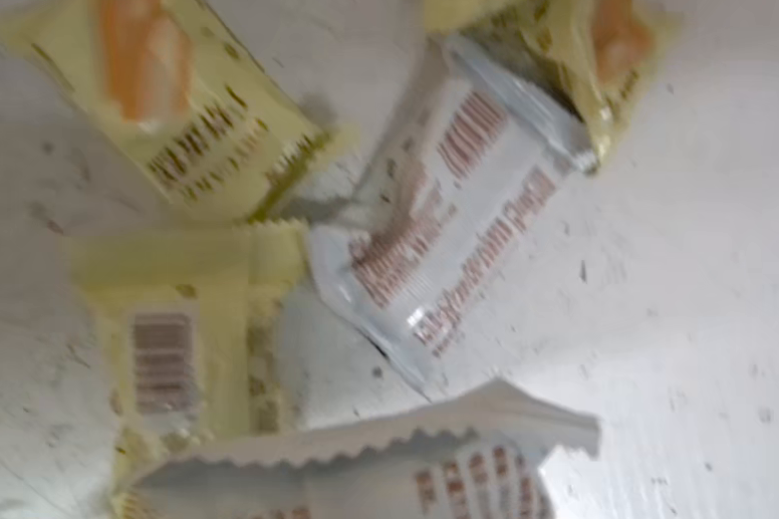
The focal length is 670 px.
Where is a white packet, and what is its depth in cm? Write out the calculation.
Location: (485, 144)
Endpoints: (356, 325), (532, 82)
Size in pixels = sqrt((532 - 356)^2 + (325 - 82)^2) = 300 px
True size ≈ 7.5 cm
Distance from the camera = focal length * true size / size in pixels = 670 * 7.5 / 300 = 16.8 cm
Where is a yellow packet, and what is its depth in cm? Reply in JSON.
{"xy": [123, 35], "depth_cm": 15.7}
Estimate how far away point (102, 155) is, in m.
0.17
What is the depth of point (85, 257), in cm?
15.5
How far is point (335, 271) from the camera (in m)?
0.17
